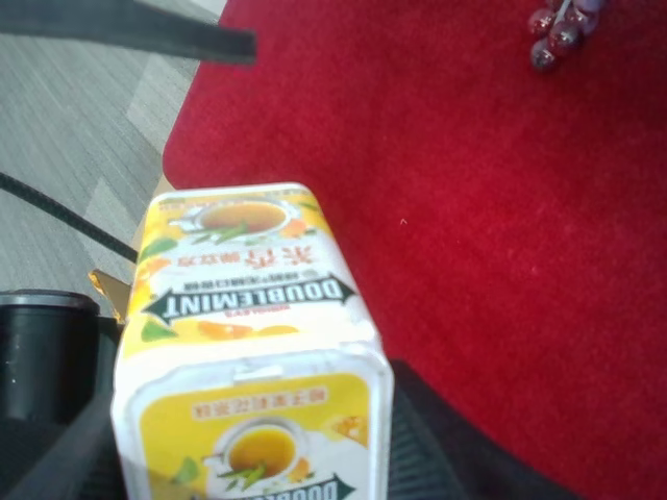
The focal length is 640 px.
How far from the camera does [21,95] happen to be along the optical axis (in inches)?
96.69

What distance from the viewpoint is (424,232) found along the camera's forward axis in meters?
0.421

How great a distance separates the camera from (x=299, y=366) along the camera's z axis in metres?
0.094

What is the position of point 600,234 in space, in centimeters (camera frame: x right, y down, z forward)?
(13.7, -1.5, 33.9)

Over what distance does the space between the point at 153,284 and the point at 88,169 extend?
2.247 m

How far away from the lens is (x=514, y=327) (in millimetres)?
368

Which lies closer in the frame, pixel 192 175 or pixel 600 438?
pixel 600 438

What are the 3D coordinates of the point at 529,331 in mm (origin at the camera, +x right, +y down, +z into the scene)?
(107, 38, 361)

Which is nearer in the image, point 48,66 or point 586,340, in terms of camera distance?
point 586,340

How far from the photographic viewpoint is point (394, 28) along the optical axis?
461 millimetres

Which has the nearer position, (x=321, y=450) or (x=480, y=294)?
(x=321, y=450)

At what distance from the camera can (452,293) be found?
15.71 inches

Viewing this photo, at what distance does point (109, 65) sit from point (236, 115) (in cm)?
174.6

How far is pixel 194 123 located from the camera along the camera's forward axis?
647mm

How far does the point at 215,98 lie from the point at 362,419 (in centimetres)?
56.9

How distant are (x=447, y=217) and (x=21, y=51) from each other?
8.682 feet

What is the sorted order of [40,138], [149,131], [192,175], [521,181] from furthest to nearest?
1. [40,138]
2. [149,131]
3. [192,175]
4. [521,181]

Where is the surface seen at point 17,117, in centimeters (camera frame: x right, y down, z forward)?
(-122.8, -55.7, 245.7)

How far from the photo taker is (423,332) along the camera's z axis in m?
0.412

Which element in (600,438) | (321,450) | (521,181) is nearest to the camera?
(321,450)

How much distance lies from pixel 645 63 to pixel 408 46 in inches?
6.61

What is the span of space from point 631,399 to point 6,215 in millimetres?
2528

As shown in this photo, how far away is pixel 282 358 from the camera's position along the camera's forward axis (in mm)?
93
